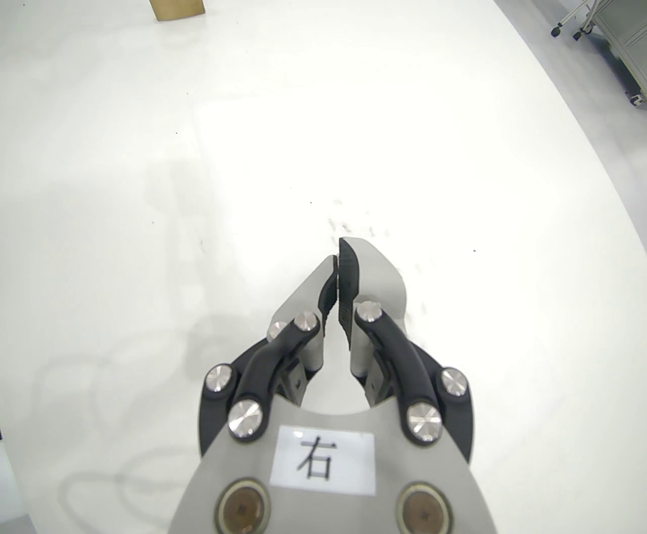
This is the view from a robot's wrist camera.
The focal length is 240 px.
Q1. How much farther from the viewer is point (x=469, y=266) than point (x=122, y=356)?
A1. Approx. 5.4cm

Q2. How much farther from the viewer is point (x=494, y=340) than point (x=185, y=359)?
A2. Approx. 3.8cm

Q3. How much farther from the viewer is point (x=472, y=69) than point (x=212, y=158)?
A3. Approx. 7.3cm

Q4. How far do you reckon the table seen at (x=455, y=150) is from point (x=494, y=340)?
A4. Approx. 16.4cm

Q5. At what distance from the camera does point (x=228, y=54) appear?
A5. Approx. 20.3cm

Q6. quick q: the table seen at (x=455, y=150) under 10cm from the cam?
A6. No

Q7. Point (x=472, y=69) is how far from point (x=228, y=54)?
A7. Approx. 24.9cm

